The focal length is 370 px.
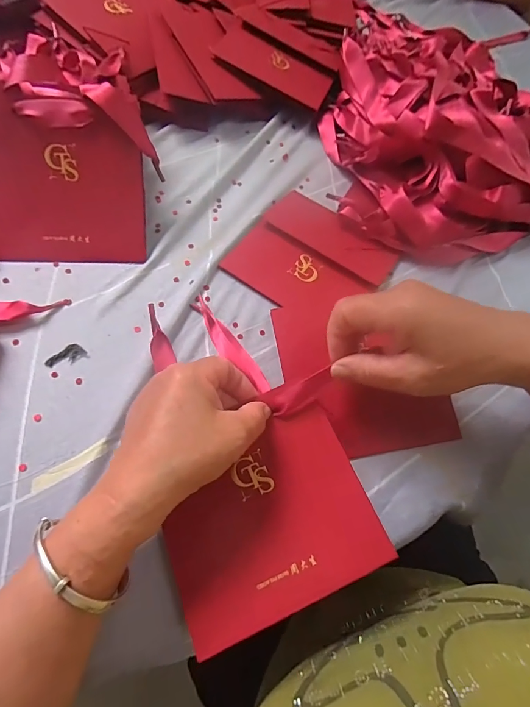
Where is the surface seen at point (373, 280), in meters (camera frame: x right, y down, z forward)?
(0.107, -0.072, 0.360)

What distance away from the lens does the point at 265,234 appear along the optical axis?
37.8 cm

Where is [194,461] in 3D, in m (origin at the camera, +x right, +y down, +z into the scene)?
(-0.039, 0.060, 0.203)

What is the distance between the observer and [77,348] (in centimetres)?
31.2

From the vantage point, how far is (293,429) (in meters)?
0.28

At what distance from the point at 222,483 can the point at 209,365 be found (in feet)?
0.29

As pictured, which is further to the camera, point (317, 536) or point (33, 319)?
point (33, 319)

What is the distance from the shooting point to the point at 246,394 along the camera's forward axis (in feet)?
0.91

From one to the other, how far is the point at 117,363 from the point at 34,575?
16.3cm

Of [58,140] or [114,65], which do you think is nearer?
[58,140]

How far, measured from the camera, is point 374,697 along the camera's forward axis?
0.22 m

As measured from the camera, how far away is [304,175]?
436mm

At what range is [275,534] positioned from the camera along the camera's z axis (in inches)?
9.95

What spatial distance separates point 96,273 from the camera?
0.35 metres

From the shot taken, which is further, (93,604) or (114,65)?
(114,65)

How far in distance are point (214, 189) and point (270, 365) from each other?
0.714 ft

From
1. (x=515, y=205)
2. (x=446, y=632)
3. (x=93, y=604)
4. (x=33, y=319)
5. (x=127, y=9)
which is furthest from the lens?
(x=127, y=9)

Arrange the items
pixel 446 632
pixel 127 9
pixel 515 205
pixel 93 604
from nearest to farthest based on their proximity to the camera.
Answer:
pixel 93 604, pixel 446 632, pixel 515 205, pixel 127 9

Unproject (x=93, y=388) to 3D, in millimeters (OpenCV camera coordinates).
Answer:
(-140, 29, 300)

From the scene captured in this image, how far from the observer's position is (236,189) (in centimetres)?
41.5

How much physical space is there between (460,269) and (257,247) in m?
0.21

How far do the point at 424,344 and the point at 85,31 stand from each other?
501 mm

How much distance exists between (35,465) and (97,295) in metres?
0.15
